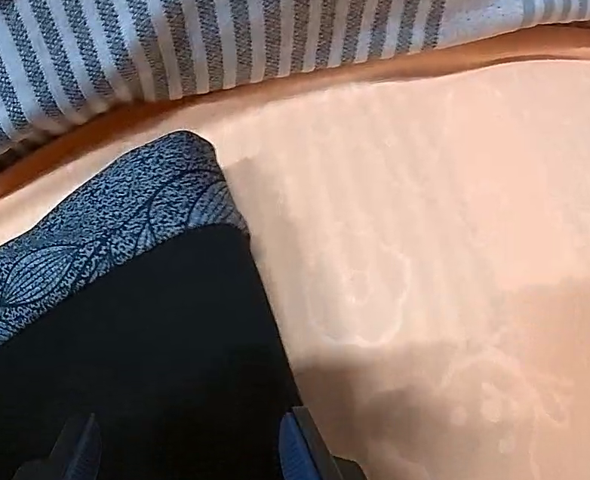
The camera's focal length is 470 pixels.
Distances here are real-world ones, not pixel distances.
> Pixel (44, 188) to pixel (550, 355), how far?
Roughly 26.1 cm.
> Of pixel (44, 188) and pixel (343, 408), which one is farther from the camera?
Pixel (44, 188).
> Estimate how far from the lens pixel (191, 211) is.
Roughly 15.8 cm.
> Estimate depth: pixel (475, 410).
Roughly 15.9 cm.
> Looking at this photo, what's the depth of pixel (550, 355)?
Roughly 16.5 cm.
> Which lies at the greater depth: pixel (361, 172) or pixel (240, 387)?
Pixel (361, 172).
> If I drew a straight line from pixel (191, 211) to pixel (475, 410), how long would it be?
Roughly 12.9 cm.
